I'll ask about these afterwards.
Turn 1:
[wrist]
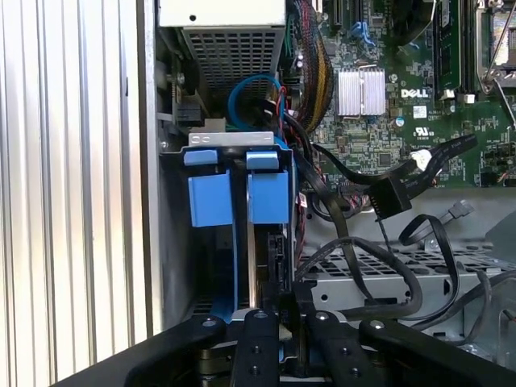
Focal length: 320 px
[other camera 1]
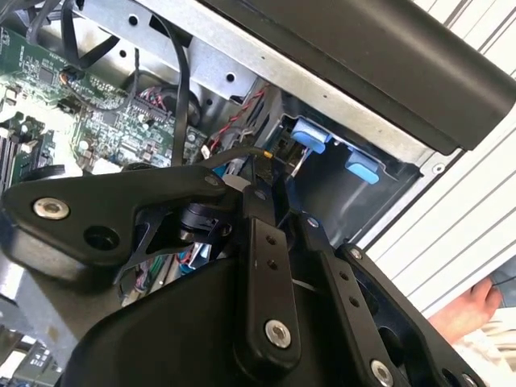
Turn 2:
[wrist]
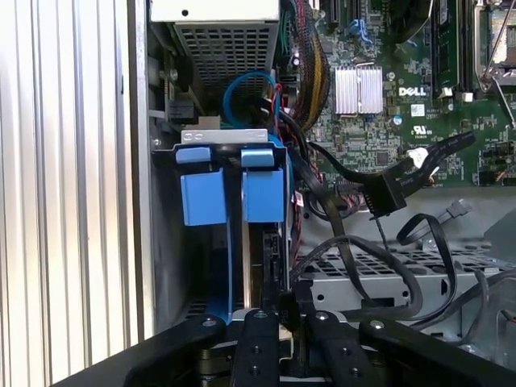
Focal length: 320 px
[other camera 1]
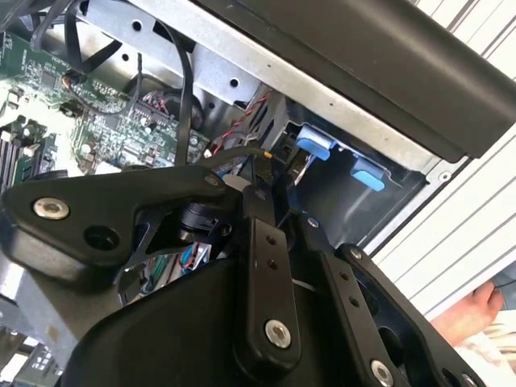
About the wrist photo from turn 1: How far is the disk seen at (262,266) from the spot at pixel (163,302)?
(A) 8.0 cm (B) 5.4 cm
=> (B) 5.4 cm
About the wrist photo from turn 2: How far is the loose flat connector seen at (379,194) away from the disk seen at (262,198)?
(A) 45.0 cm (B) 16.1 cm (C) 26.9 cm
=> (B) 16.1 cm
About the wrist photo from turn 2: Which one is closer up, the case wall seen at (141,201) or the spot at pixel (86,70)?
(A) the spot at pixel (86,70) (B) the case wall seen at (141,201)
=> (B) the case wall seen at (141,201)
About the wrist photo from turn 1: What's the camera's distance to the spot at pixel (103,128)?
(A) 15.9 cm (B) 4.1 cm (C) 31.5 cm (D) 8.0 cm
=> (C) 31.5 cm
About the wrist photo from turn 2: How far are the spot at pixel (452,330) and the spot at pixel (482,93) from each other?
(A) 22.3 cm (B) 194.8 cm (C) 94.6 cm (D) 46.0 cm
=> (A) 22.3 cm
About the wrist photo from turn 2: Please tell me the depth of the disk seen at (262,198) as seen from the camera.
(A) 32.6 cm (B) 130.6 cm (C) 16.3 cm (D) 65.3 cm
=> (C) 16.3 cm
